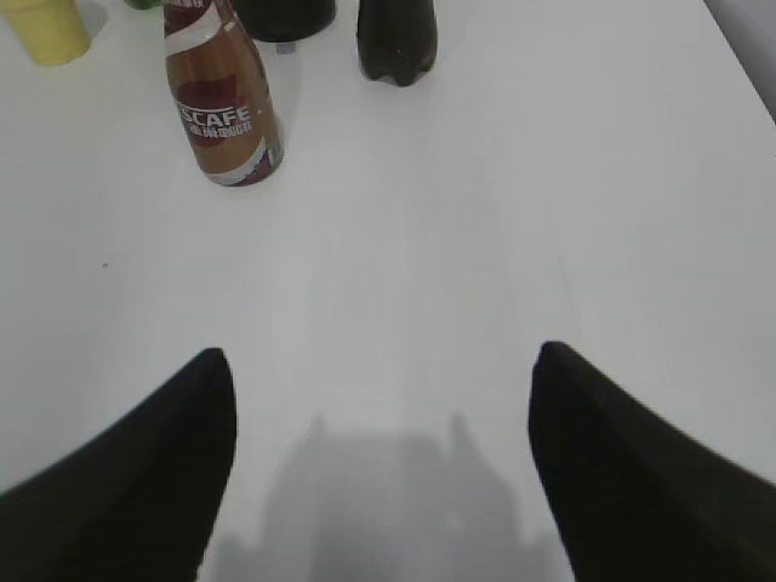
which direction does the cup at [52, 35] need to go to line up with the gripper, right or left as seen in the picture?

Right

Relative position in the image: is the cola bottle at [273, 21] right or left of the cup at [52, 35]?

Right

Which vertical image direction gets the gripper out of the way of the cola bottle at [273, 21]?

Down

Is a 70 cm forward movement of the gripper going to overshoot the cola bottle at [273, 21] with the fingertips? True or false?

True

